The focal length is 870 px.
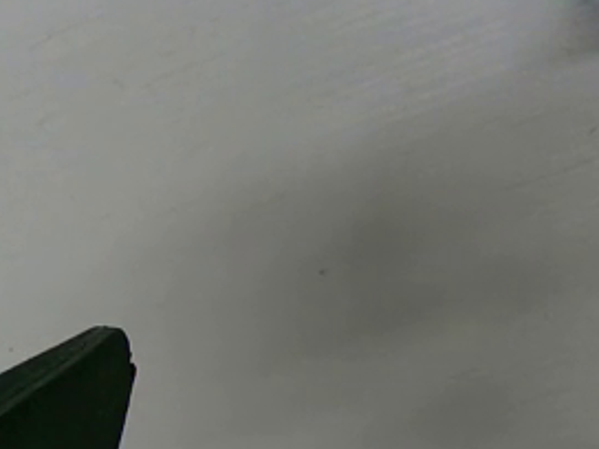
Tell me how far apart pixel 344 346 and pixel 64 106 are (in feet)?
0.392

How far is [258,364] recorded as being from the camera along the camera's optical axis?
0.302 meters

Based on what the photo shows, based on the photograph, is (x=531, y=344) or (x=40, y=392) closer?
(x=40, y=392)

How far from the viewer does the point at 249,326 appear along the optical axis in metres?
0.298

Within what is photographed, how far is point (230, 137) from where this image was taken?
0.278m

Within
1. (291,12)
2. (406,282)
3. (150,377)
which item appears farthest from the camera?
(150,377)

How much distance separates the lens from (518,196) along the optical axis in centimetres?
27.0

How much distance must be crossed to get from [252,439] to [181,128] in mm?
114

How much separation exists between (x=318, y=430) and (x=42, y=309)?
4.10 inches

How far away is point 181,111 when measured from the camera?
0.278 m

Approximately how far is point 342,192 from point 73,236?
9.1 cm

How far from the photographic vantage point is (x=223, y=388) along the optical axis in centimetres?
30.7

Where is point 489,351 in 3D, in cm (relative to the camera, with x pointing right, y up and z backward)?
(6.5, -4.3, -28.8)

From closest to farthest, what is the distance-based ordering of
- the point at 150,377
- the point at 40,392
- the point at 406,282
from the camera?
the point at 40,392 < the point at 406,282 < the point at 150,377

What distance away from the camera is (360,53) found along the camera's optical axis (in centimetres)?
26.4

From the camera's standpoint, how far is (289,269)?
0.289 m

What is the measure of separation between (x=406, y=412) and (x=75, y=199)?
0.436ft

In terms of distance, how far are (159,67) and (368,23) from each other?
66 millimetres

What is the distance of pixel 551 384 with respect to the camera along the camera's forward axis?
0.288 metres

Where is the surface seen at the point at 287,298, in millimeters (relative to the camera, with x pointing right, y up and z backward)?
(-3, -25, -293)

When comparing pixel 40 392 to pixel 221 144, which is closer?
pixel 40 392

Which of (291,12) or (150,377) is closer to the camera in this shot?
(291,12)

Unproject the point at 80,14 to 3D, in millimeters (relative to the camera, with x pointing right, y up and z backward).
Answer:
(-66, 64, -273)
